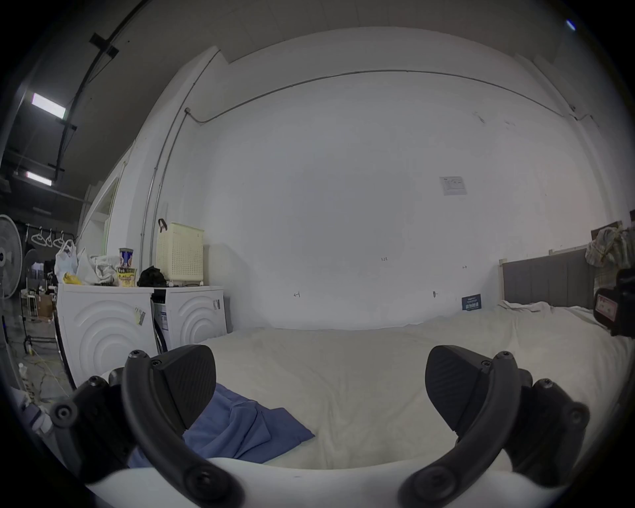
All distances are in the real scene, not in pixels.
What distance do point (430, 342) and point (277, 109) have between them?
2.436 meters

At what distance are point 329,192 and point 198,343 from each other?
1435mm

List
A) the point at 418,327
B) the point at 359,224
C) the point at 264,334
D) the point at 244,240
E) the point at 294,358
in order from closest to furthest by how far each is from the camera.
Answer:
the point at 294,358, the point at 418,327, the point at 264,334, the point at 359,224, the point at 244,240

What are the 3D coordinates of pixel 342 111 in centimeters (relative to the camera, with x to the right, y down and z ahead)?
(24.1, -139.0, 147.1)

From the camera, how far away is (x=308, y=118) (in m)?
1.547

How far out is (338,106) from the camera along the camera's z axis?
1.491 metres

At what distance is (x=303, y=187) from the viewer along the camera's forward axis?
1449 millimetres

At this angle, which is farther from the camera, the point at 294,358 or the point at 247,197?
the point at 247,197

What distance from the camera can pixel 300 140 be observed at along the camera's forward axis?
1524mm

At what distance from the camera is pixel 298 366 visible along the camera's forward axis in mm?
645

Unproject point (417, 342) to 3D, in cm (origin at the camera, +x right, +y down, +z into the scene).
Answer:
(46.5, 40.7, 73.7)

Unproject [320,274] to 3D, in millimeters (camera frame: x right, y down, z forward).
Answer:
(18, 142, 1336)

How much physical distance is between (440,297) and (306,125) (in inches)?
73.37

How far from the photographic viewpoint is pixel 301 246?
1.395m

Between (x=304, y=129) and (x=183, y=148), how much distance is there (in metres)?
1.635

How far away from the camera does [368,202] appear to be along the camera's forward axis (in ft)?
4.315

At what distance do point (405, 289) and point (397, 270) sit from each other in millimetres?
142

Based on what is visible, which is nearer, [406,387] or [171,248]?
[406,387]

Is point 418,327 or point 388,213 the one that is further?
point 388,213

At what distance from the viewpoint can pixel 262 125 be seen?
167.8cm

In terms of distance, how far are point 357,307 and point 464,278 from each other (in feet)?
2.702

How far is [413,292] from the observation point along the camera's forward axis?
1.164 meters

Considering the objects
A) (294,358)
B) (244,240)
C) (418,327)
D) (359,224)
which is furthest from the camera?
(244,240)
